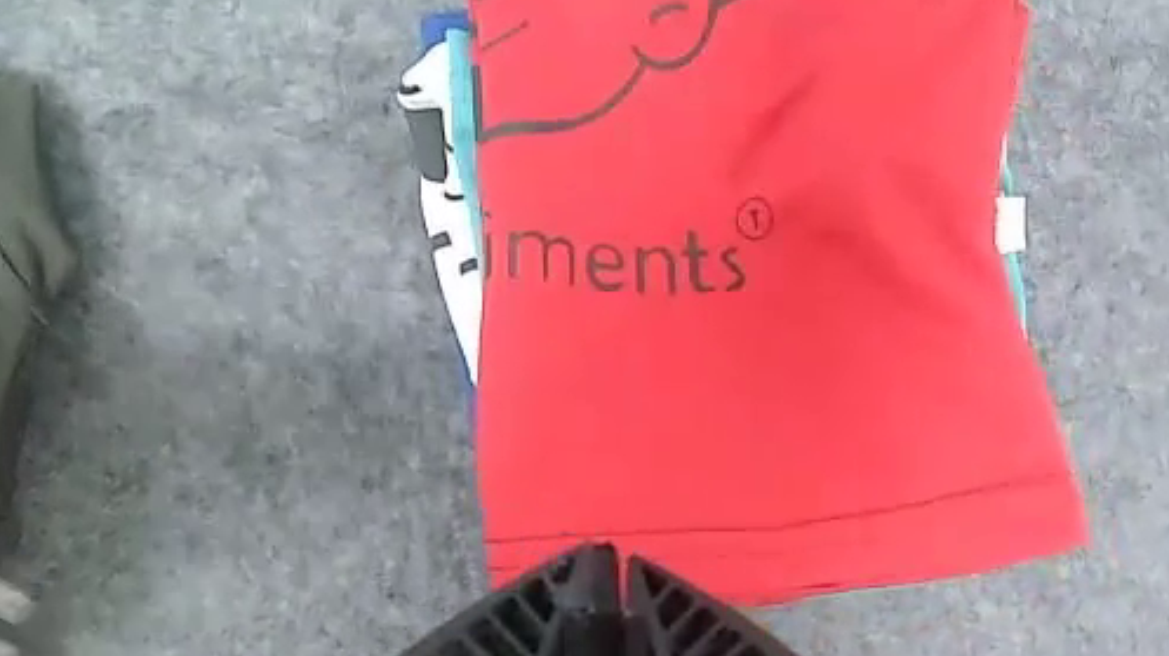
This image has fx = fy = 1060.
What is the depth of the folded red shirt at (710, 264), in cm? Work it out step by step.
True size ~ 13.6 cm
Edge pixels: (472, 292), (1007, 230)
Apparent size = sqrt((1007 - 472)**2 + (292 - 230)**2) = 539 px
Distance from the camera = focal length * true size / apparent size = 1060 * 13.6 / 539 = 26.7 cm
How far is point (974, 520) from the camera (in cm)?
26.4
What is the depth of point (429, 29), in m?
0.298
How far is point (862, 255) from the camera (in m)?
0.270
